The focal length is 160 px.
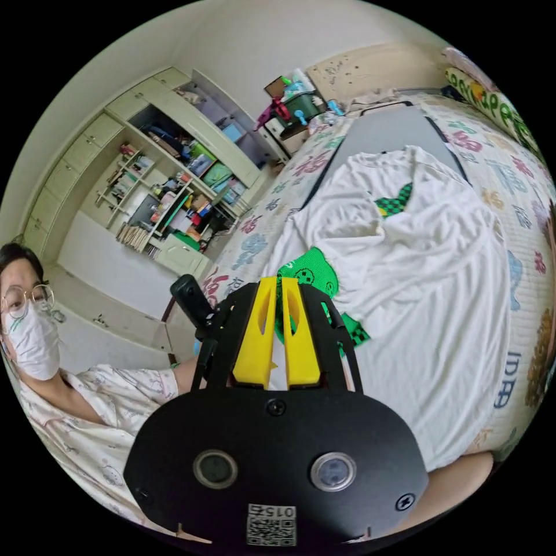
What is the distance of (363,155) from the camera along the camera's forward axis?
0.523 m

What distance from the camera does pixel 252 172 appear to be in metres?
2.839

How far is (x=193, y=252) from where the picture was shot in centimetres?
254.2

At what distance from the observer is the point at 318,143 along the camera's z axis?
1.003 metres

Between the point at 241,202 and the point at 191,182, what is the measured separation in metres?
0.993

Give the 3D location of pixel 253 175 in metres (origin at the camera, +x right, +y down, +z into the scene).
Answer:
(-0.430, -2.160, 2.862)

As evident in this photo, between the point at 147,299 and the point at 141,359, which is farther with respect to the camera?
the point at 147,299

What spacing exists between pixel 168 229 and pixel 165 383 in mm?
2795

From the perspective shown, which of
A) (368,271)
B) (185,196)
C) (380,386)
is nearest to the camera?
(380,386)

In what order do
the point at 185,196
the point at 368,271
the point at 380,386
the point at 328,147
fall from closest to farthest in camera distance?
the point at 380,386 < the point at 368,271 < the point at 328,147 < the point at 185,196

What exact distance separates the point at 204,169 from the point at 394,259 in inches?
125.65

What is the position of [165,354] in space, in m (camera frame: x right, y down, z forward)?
(-1.729, 1.131, 2.105)

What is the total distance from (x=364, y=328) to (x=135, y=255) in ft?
11.874

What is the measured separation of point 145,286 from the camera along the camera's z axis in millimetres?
2729

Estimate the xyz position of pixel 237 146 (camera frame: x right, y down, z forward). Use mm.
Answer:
(-719, -2631, 2475)

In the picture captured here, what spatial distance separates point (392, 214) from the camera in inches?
13.72

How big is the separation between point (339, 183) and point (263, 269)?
1.483ft

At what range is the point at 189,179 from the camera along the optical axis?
2215mm

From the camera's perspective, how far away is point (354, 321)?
310 millimetres

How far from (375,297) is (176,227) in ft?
10.283

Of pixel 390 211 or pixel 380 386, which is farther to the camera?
pixel 390 211

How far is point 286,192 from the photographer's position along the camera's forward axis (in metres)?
0.850

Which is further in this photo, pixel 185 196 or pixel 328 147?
pixel 185 196
